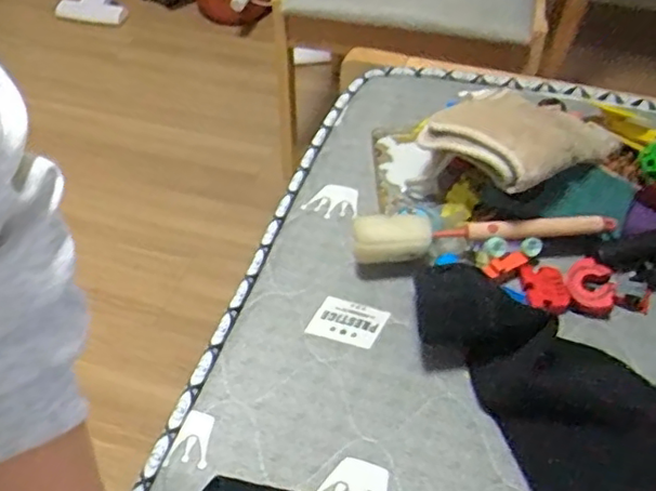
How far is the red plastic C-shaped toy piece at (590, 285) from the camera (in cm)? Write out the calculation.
Edges: (590, 258), (590, 313)
Real size ≈ 5.5 cm
Size in the image = 313 - 258 = 55 px
Focal length ≈ 660 px
Distance = focal length * real size / size in the image = 660 * 5.5 / 55 = 66.0 cm
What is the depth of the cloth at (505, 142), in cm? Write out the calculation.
Edges: (417, 139), (619, 146)
Real size ≈ 21.0 cm
Size in the image = sqrt((619 - 417)^2 + (146 - 139)^2) = 202 px
Distance = focal length * real size / size in the image = 660 * 21.0 / 202 = 68.6 cm
